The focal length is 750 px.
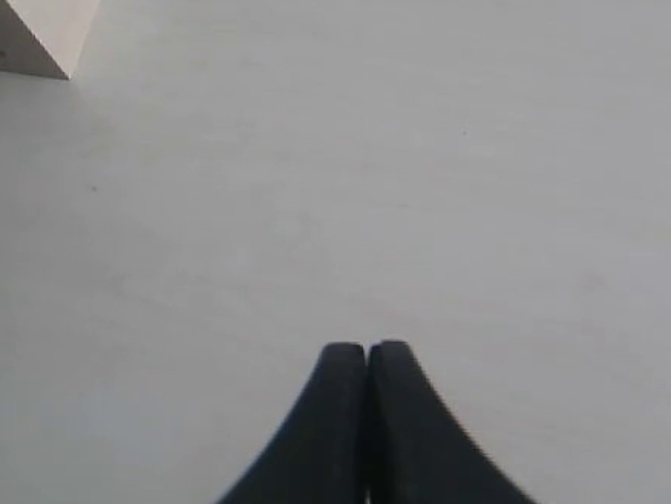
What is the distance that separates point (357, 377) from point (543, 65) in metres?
0.339

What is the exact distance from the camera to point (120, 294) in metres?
0.382

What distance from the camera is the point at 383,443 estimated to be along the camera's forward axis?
9.2 cm

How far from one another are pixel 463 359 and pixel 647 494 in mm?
95

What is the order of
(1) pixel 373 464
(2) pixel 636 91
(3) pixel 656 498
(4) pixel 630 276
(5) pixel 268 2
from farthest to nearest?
1. (5) pixel 268 2
2. (2) pixel 636 91
3. (4) pixel 630 276
4. (3) pixel 656 498
5. (1) pixel 373 464

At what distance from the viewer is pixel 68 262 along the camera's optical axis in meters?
0.390

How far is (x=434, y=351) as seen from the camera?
0.361m

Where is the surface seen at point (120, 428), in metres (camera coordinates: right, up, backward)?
(-0.099, -0.081, -0.363)

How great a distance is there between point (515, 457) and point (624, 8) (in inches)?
9.77

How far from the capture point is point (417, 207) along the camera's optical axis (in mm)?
383

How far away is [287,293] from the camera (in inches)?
14.78

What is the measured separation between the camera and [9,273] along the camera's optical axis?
15.39 inches

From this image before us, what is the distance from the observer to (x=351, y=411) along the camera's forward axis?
9.5cm

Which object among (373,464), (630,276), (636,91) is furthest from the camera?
(636,91)

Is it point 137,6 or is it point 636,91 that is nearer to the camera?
point 636,91

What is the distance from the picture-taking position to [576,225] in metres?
0.374

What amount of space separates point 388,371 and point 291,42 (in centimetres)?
34.1

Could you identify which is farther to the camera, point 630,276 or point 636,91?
point 636,91

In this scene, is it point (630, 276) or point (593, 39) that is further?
point (593, 39)

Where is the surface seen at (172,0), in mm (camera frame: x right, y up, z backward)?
(-95, 146, -432)

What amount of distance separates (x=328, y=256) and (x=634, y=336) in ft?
0.492

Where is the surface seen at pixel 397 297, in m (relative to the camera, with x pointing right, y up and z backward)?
(0.030, -0.022, -0.370)

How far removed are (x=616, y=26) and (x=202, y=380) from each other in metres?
0.288
